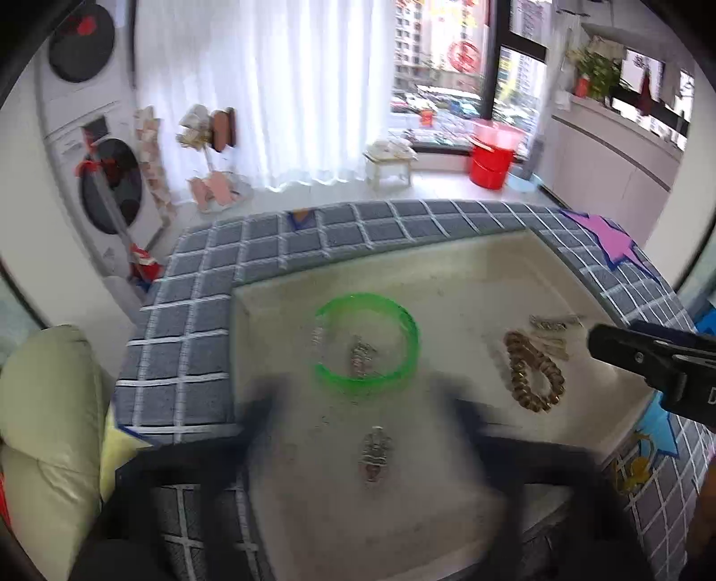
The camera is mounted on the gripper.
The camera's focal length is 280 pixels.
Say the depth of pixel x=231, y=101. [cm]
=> Roughly 114 centimeters from the viewpoint.
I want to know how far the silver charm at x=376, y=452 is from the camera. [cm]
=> Maybe 14 centimeters.
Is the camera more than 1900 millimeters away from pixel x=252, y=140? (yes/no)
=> No
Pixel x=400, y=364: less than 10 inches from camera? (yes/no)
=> Yes
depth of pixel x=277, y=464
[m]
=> Around 0.13 meters.
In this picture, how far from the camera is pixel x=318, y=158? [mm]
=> Roughly 1524 millimeters from the viewpoint.
